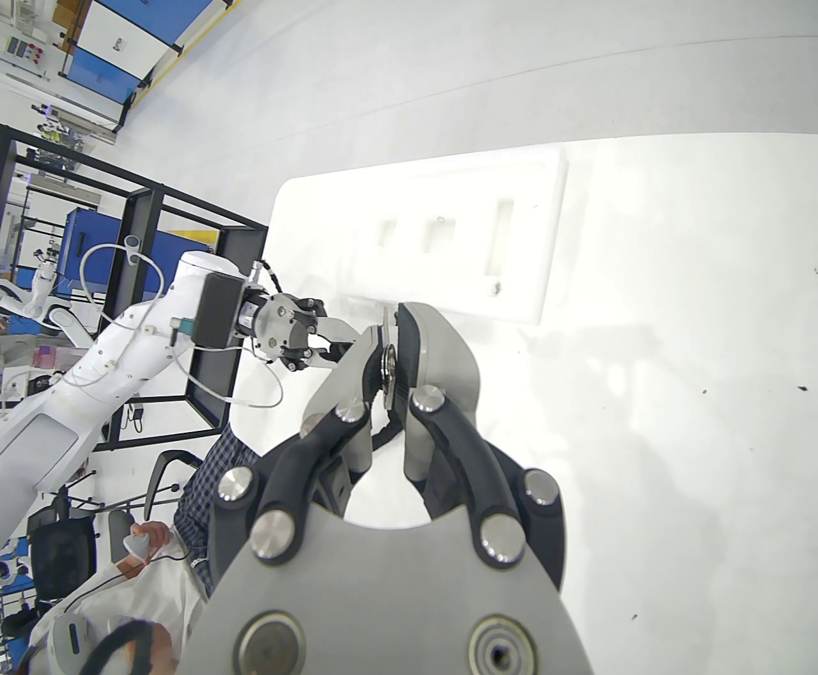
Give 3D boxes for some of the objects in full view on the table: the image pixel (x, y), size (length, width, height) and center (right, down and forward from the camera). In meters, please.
- white foam tray: [472, 234]; [0.553, 0.212, 0.035]; [-0.058, -0.171, 0.486] m

